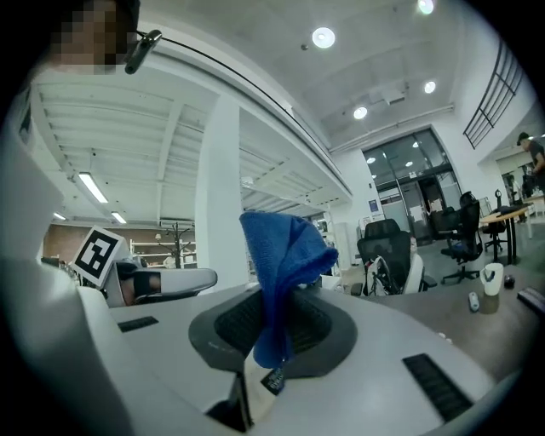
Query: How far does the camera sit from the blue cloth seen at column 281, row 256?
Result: 9.3 centimeters, roughly.
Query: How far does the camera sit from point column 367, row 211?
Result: 437.2 centimeters, roughly.
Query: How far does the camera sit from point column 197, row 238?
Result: 69.2 centimeters, roughly.
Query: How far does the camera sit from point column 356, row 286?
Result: 90.5 centimeters, roughly.
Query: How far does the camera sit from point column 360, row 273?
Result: 306.8 centimeters, roughly.
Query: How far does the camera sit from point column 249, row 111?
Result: 106.4 centimeters, roughly.
